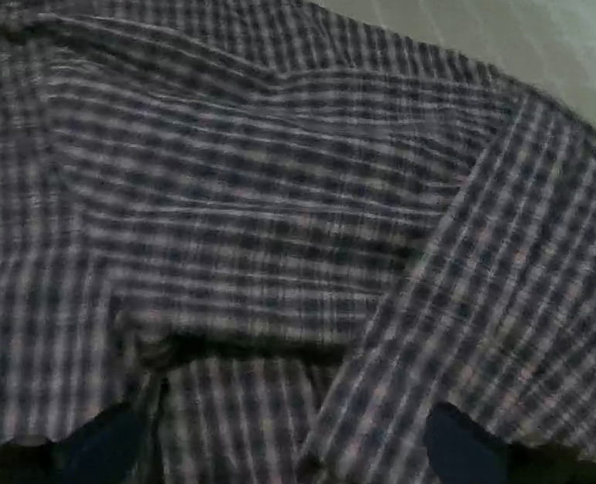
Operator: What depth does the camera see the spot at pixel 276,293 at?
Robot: 216 mm
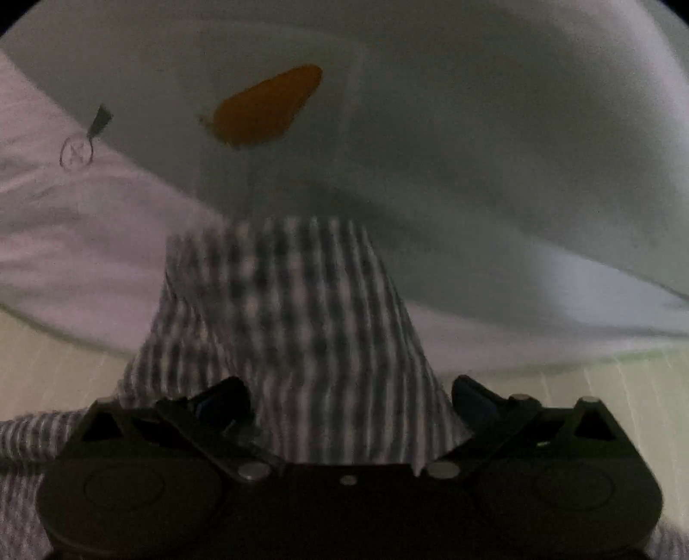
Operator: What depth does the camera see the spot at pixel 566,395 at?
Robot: 158 mm
